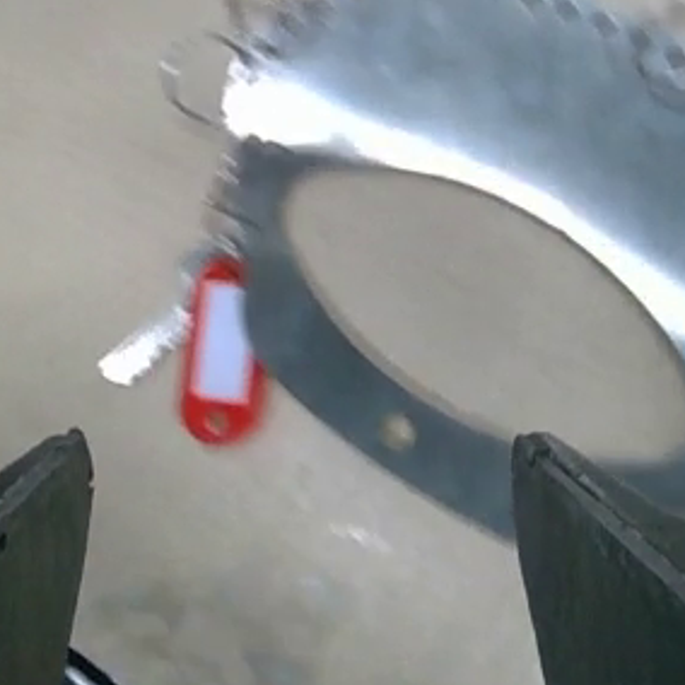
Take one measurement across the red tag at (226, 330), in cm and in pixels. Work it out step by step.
Physical size: about 4.9 cm
Edge pixels: (220, 443), (231, 255)
Size in the image = sqrt((231 - 220)^2 + (443 - 255)^2) = 188 px
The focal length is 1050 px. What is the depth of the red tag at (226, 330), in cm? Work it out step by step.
Depth = focal length * physical size / size in the image = 1050 * 4.9 / 188 = 27.4 cm
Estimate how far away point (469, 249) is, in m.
0.253
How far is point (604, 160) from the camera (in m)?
0.241
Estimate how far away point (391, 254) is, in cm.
26.1
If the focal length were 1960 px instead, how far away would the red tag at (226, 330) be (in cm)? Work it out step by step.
Depth = focal length * physical size / size in the image = 1960 * 4.9 / 188 = 51.1 cm
